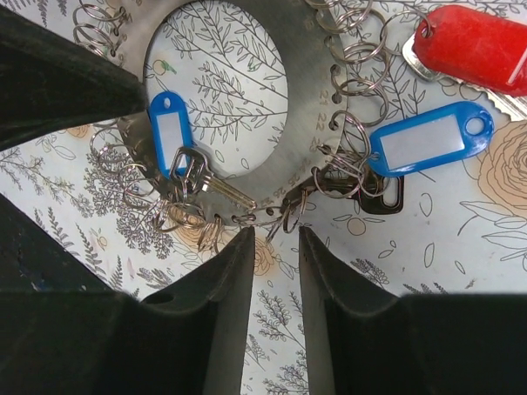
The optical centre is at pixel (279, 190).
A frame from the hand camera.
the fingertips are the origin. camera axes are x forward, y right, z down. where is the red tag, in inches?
-1.2, 2.8, -2.7
